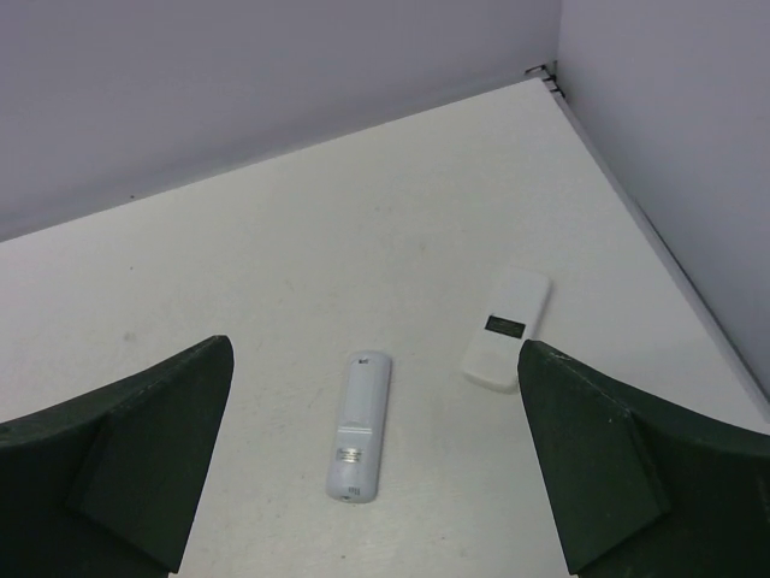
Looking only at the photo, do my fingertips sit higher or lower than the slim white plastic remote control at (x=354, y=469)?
The fingertips are higher in the photo.
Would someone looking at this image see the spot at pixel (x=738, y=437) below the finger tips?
Yes.
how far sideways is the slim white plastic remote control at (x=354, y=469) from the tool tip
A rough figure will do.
22 mm to the left, more or less.
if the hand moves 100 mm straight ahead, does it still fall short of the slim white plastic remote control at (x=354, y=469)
no
